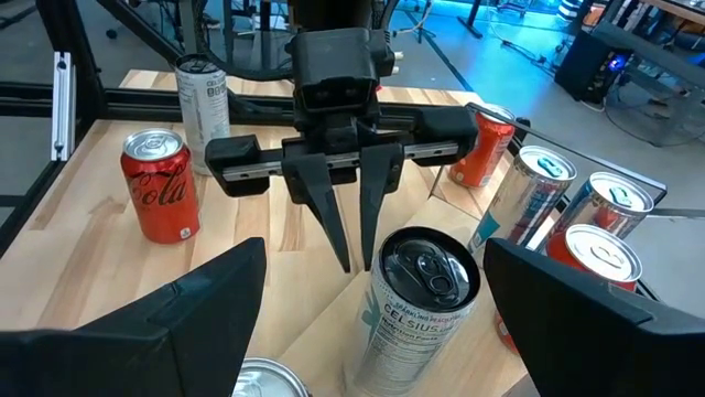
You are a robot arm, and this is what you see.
up-down alignment to the can at <421, 298>, tool frame:
Down 5 cm
L/R of the can at <421, 298> w.r.t. gripper:
Right
TCP to the can at <421, 298> along tool axis:
5 cm
